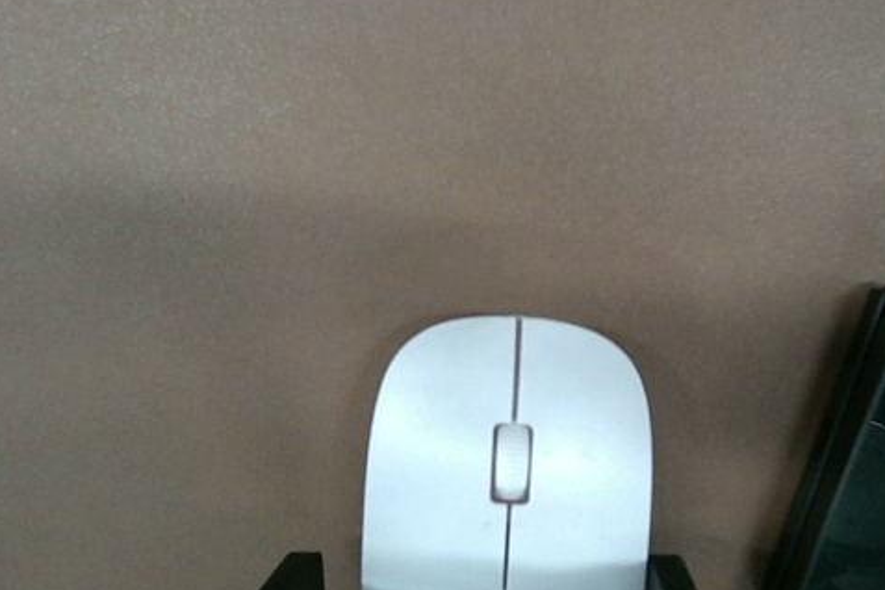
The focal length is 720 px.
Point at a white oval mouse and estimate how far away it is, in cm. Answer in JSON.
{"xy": [509, 509], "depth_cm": 13.5}
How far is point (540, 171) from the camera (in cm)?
14.6
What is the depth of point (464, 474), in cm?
13.4
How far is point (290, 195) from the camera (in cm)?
14.5
